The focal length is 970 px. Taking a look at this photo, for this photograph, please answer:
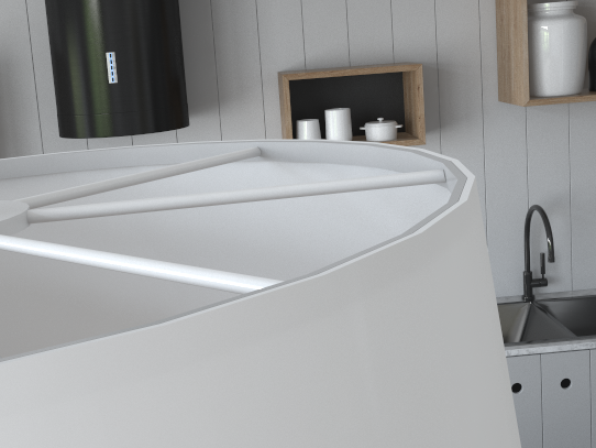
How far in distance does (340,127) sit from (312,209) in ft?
8.73

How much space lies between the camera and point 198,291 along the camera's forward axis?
0.55 m

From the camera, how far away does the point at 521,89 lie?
3.12 m

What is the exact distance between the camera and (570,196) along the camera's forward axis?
11.4 feet

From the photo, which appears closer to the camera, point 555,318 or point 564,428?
point 564,428

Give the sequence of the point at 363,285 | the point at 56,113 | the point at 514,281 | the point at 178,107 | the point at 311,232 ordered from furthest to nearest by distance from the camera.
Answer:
the point at 514,281 > the point at 56,113 > the point at 178,107 > the point at 311,232 > the point at 363,285

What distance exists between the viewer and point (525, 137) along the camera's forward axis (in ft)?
11.3

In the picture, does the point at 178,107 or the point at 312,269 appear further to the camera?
the point at 178,107

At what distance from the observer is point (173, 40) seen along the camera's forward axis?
2.97 m

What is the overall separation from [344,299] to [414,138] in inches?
119

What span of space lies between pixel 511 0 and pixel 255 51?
2.82 feet

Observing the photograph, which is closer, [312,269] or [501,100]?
[312,269]

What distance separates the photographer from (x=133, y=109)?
290 cm

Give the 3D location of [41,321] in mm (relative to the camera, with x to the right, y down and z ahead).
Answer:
(-150, 57, 565)

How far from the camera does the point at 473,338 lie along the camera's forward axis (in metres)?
0.27

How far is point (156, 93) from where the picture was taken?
9.60 feet

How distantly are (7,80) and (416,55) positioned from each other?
139cm

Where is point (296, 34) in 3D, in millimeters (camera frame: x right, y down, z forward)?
(-8, -644, 3299)

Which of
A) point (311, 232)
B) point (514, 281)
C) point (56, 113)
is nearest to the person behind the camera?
point (311, 232)

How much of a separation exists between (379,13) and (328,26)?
7.2 inches

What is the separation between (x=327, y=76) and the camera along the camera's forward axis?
309 centimetres

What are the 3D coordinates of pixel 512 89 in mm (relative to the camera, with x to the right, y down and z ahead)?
(709, -444, 3219)

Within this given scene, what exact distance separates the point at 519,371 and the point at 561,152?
0.88 meters
